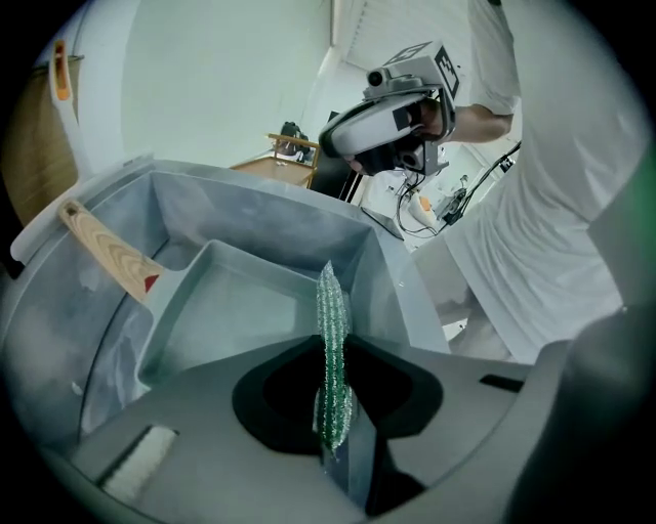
Operator: What's the depth of the thin green scrubber @ (x=330, y=338) in this frame, in cm? Digits only.
Robot: 10.2
Operator: What distance is point (x=315, y=348) from the camera at, in cm? Digits only.
Robot: 8.8
Operator: For the log: distance between the thin green scrubber @ (x=330, y=338) and point (x=338, y=182), in cm? Digits only.
Robot: 153.1
Operator: Point (x=443, y=335) nearer to the lens than point (x=324, y=216)? Return a boolean.
Robot: true
Operator: Answer this for the image: point (x=242, y=332) closer to the camera than point (x=356, y=332)? Return a boolean.
Robot: true
Operator: How far is point (x=242, y=332) located from point (x=355, y=318), in cm? Digits only.
Robot: 13.6
Operator: Tell me the distance from the viewpoint to point (x=355, y=318). Use cm. Digits only.
Robot: 19.5
Operator: what's the real distance point (x=324, y=216) to point (x=443, y=335)
Use cm. Digits only.
Robot: 18.6
